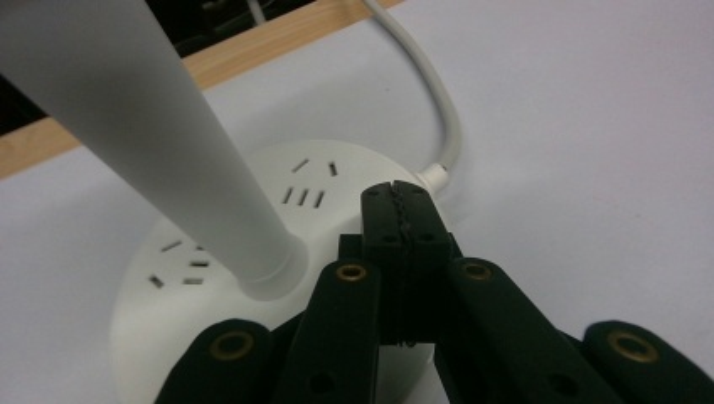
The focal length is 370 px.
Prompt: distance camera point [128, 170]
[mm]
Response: 68 mm

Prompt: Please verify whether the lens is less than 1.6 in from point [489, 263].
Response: no

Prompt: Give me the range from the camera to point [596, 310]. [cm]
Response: 12.2 cm

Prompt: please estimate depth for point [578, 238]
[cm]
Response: 13.7 cm

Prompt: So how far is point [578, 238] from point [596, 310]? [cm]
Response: 2.8 cm

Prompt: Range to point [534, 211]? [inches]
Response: 5.8 in

